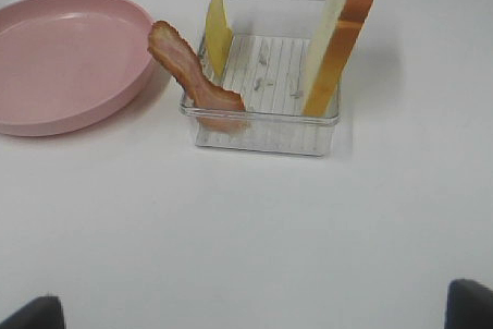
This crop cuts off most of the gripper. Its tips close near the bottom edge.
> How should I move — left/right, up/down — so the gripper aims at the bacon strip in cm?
Left by 5.4 cm; up by 1.6 cm
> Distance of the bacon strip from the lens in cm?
~43.9 cm
